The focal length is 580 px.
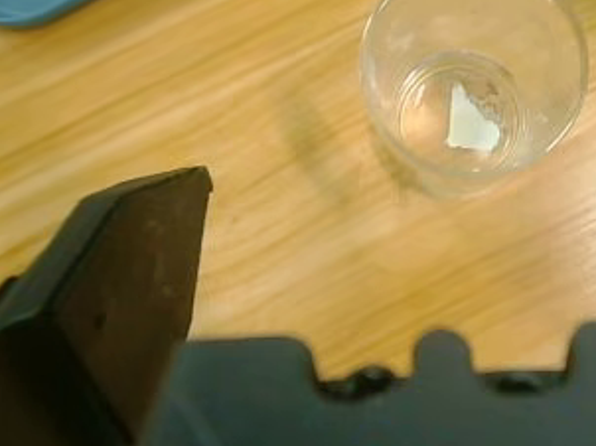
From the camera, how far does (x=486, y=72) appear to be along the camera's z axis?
25.1cm

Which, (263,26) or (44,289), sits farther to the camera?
(263,26)

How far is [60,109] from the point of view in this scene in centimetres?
29.0

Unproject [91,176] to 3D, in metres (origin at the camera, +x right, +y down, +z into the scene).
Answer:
(-0.088, -0.021, 0.285)

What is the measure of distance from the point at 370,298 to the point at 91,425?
17.6 centimetres

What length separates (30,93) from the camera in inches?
11.51

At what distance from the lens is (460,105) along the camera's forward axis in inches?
9.98

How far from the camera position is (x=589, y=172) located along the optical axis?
0.24 m

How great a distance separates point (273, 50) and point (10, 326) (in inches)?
8.42

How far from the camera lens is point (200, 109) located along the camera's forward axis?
0.28 m

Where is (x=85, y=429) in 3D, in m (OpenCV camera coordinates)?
(-0.029, 0.029, 0.092)

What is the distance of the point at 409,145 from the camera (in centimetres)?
25.7

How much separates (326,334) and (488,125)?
117mm

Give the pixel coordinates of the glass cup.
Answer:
(474, 75)

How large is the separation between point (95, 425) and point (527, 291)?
0.20 m

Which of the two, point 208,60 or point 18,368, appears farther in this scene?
point 208,60

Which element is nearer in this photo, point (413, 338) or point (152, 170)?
point (413, 338)

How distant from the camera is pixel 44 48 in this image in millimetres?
292
